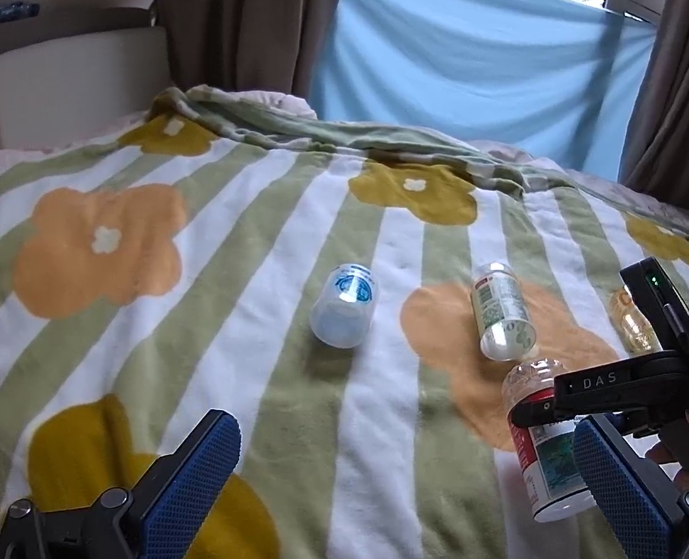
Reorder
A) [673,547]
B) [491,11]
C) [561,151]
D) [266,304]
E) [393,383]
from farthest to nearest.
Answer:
[561,151], [491,11], [266,304], [393,383], [673,547]

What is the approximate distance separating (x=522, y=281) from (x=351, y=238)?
9.95 inches

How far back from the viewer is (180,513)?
7.9 centimetres

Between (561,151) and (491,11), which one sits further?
(561,151)

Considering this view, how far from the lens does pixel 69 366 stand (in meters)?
0.308

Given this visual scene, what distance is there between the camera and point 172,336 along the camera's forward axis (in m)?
0.368

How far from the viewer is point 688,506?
0.160 feet

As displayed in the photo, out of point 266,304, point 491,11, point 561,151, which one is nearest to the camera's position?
point 266,304

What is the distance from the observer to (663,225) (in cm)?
74.4

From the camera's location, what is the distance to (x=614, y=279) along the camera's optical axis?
1.745ft

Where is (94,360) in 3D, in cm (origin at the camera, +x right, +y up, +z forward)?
(-24.6, -7.1, 32.4)

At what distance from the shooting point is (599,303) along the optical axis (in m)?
0.486

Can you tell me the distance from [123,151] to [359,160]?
0.473m

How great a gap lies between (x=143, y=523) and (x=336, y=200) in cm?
60.4

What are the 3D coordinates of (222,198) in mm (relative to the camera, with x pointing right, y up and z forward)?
(-194, 128, 598)

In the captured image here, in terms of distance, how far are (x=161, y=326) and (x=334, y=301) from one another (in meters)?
0.182

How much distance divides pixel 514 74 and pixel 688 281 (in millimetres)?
862

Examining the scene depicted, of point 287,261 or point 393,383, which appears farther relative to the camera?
point 287,261

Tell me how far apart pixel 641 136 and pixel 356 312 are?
1179mm

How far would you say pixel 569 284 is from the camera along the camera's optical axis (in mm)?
521

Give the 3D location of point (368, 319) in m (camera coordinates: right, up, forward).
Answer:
(0.023, -0.037, 0.377)

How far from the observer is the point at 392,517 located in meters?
0.246
